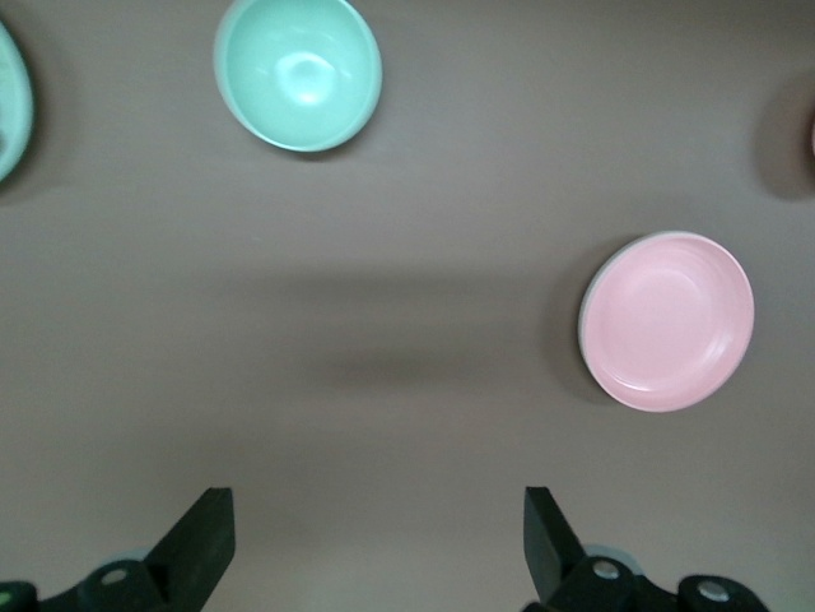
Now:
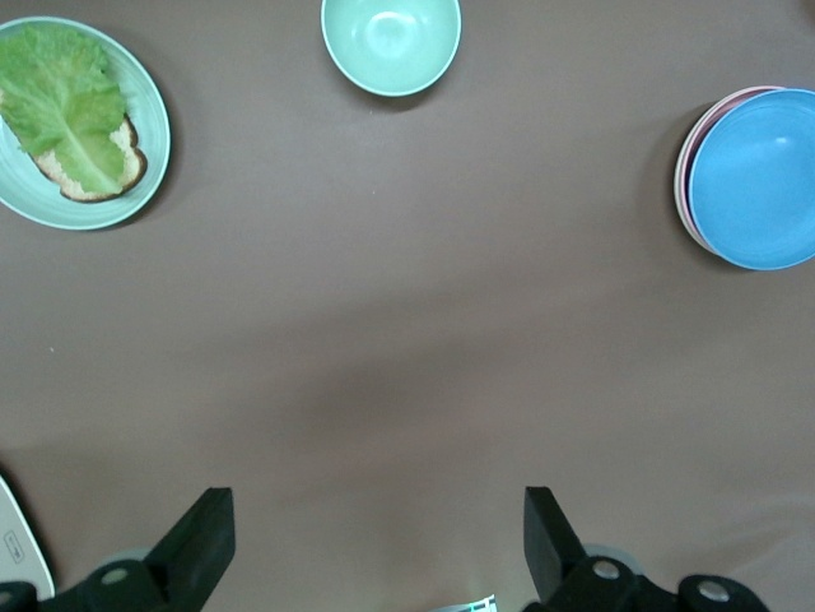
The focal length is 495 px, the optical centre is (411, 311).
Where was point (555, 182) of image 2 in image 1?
[457, 276]
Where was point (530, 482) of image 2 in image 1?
[364, 572]
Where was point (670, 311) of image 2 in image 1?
[549, 434]
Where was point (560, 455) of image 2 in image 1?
[403, 552]
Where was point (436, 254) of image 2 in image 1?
[311, 319]
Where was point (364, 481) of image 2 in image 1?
hidden
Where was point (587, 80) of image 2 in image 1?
[514, 179]
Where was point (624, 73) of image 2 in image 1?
[555, 181]
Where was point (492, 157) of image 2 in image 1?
[394, 233]
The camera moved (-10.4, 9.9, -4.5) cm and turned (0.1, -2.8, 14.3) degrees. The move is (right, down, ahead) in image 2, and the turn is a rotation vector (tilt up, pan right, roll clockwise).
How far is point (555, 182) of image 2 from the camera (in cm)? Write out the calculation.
In image 1: (457, 276)
Lens distortion: small
Corrected for the turn = (457, 276) rotated by (-0.1, 2.8, -14.3) degrees = (471, 263)
Shift in x = 471 - 555 = -84 px
Pixels from centre = 471 - 411 = 60 px
Depth = (focal length * move right - pixels from centre * move ahead) / shift = (495 * (-10.4) - 60 * (-4.5)) / (-84) = (-5148 - (-270)) / (-84) = -4878 / (-84) = 58.1 cm
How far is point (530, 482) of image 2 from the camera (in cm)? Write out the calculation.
In image 1: (364, 572)
Lens distortion: small
Corrected for the turn = (364, 572) rotated by (-0.1, 2.8, -14.3) degrees = (454, 574)
Shift in y = 574 - 482 = 92 px
Pixels from centre = 574 - 311 = 263 px
Depth = (focal length * move down - pixels from centre * move ahead) / shift = (495 * 9.9 - 263 * (-4.5)) / 92 = (4900.5 - (-1183.5)) / 92 = 6084 / 92 = 66.1 cm
